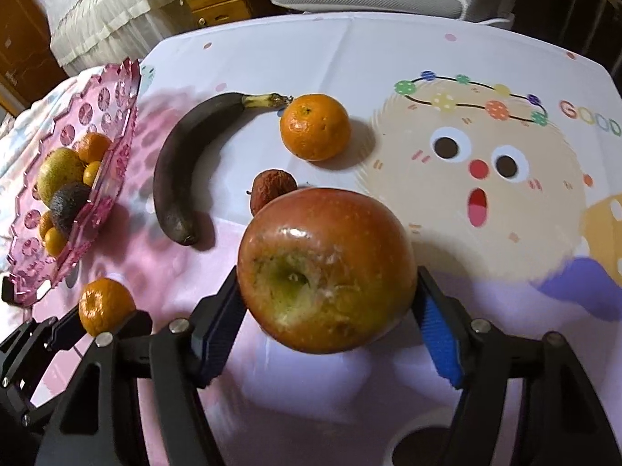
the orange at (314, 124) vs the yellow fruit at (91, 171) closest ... orange
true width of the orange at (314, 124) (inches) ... 1.8
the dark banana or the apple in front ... apple
